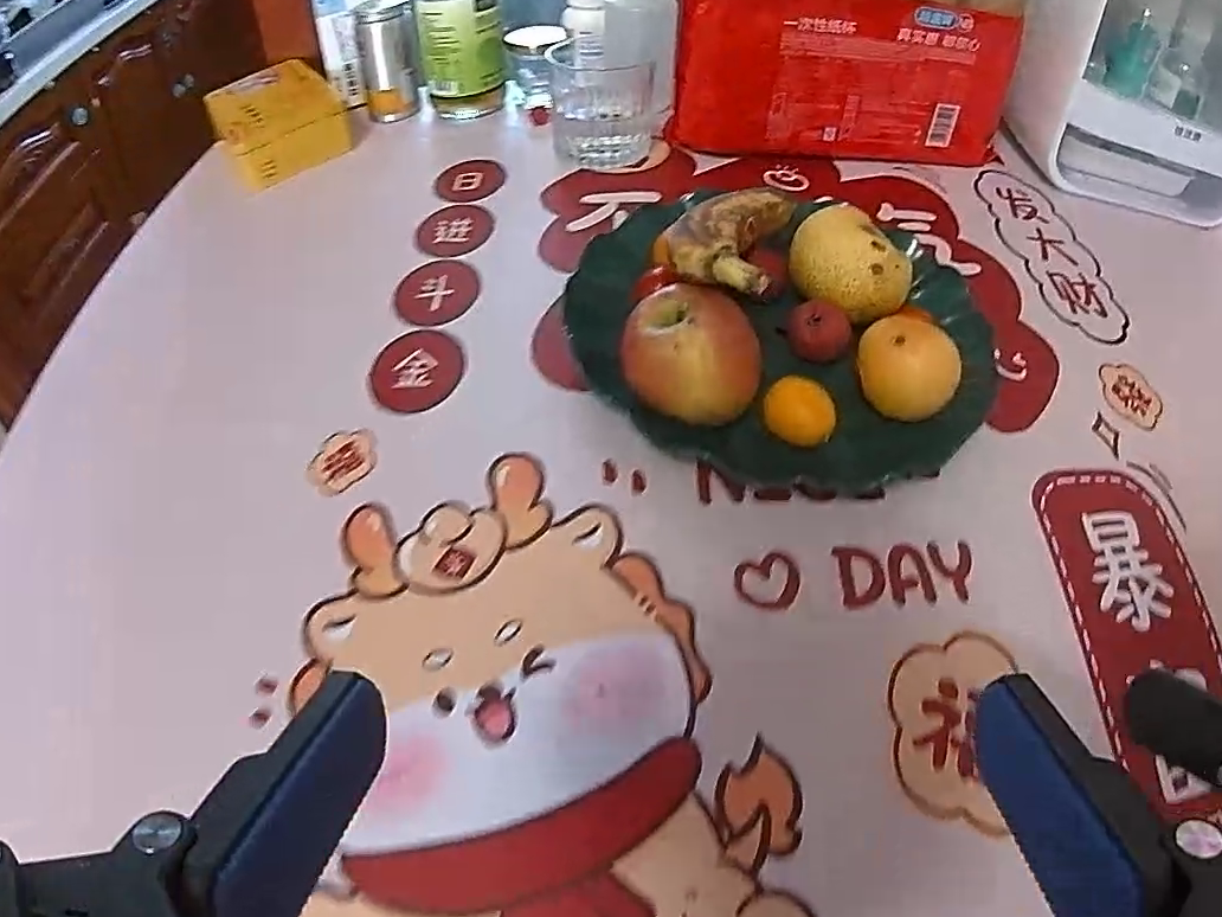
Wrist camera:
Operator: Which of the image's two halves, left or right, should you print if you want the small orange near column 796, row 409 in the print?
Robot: right
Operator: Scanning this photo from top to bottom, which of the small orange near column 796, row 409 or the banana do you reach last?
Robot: the small orange
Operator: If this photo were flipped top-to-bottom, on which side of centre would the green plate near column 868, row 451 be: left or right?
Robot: right
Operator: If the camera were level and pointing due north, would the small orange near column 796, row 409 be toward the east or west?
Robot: east
